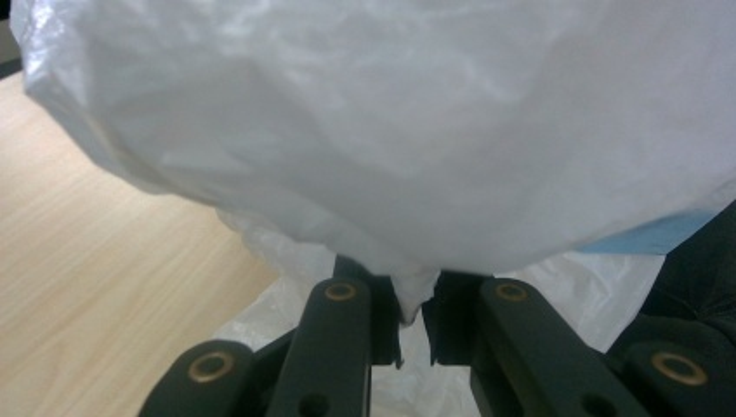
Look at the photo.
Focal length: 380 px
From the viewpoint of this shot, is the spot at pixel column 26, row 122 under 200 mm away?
No
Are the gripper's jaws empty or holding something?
holding something
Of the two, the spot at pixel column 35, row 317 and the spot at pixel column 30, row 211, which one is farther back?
spot at pixel column 30, row 211
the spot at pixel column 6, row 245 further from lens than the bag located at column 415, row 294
Yes
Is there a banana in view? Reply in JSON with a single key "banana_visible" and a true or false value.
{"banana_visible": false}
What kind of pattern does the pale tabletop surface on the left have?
wood grain
